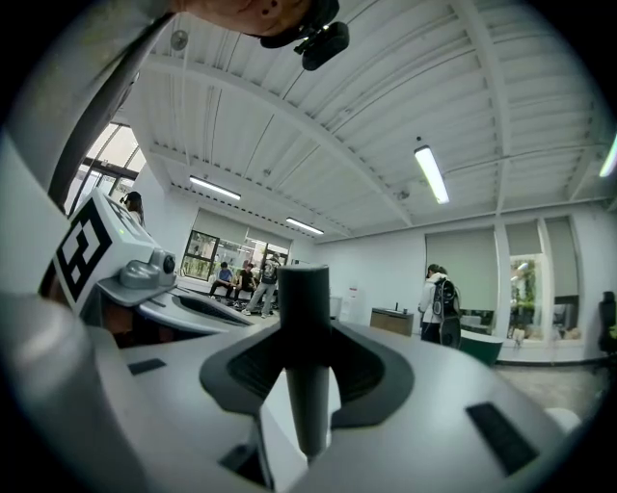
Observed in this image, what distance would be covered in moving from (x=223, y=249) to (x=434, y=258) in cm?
580.4

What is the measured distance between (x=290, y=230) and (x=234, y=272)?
243.6 cm

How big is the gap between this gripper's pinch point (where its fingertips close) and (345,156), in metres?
2.100

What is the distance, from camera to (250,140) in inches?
71.87

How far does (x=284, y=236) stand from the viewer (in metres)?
5.196

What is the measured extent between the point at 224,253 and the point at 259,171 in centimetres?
300.3

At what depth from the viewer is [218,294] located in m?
3.826

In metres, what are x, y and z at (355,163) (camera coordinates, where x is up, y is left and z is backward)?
(1.202, -0.639, -1.803)

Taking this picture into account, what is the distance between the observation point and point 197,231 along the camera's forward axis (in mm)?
3911

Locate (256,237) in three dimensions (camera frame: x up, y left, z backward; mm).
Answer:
(426, 1818, -4896)

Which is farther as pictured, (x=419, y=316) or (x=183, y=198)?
(x=183, y=198)

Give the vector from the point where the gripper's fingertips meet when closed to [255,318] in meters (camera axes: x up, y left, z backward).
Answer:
(-1.523, 1.211, -2.947)

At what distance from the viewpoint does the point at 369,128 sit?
1388mm

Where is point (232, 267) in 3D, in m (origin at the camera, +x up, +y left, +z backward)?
(-0.578, 2.498, -4.438)

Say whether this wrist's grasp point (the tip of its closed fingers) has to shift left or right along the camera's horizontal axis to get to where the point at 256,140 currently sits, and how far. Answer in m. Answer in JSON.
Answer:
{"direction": "left", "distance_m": 0.781}

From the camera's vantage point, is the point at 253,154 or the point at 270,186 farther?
the point at 270,186

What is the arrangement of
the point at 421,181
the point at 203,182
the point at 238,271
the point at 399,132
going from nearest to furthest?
the point at 399,132 < the point at 421,181 < the point at 203,182 < the point at 238,271

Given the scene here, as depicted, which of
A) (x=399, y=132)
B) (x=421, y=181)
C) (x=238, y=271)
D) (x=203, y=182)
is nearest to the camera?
(x=399, y=132)

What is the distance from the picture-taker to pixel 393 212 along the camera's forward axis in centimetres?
303.5

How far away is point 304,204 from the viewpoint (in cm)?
355.2

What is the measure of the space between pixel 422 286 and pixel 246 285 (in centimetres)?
469.6

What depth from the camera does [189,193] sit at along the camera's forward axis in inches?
142.20

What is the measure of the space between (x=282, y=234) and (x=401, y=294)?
4.086 m

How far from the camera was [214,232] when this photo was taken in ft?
13.759

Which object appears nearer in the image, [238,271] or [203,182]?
[203,182]

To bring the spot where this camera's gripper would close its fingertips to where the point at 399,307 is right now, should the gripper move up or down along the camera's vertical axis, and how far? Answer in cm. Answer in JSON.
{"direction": "down", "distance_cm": 129.0}

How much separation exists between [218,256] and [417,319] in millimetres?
5651
